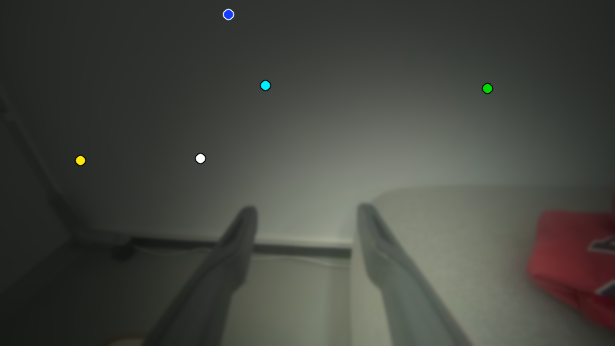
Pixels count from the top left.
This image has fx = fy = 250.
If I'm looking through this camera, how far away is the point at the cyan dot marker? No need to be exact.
562 millimeters.

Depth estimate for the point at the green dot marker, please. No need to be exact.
507 millimeters.

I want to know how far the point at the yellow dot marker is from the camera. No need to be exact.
724 millimeters.

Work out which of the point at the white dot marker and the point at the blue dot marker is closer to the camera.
The point at the blue dot marker.

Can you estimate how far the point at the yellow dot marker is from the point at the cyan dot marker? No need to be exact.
631 millimeters.

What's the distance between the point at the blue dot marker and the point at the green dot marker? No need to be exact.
537 millimeters.

